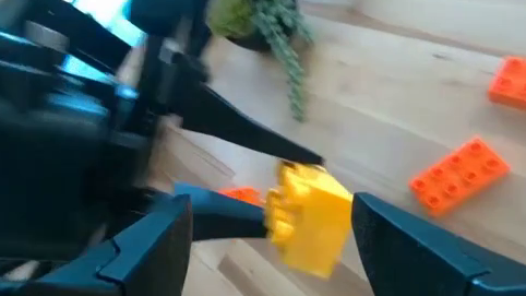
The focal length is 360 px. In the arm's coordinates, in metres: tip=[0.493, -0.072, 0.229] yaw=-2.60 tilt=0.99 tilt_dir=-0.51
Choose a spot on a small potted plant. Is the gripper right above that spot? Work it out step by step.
Small potted plant: at (262, 4)
Going straight down, the gripper lands at: (320, 225)
Gap right in the picture ≈ -0.095 m
Gap up in the picture ≈ 0.274 m
Picture right, in the arm's axes = (cos(yaw), sin(yaw)) = (cos(-2.60), sin(-2.60)) = (-0.857, -0.516)
Picture up, in the arm's axes = (-sin(yaw), cos(yaw)) = (0.516, -0.857)
Move = gap right × picture right + gap up × picture up = -0.095 × (-0.857, -0.516) + 0.274 × (0.516, -0.857) = (0.223, -0.186) m
Target = tip + move = (0.493, -0.072) + (0.223, -0.186) = (0.716, -0.258) m
Distance to move = √(0.223² + (-0.186)²) = 0.290 m
Lined up (within 0.02 m)? 0.290 ≥ 0.02, so no
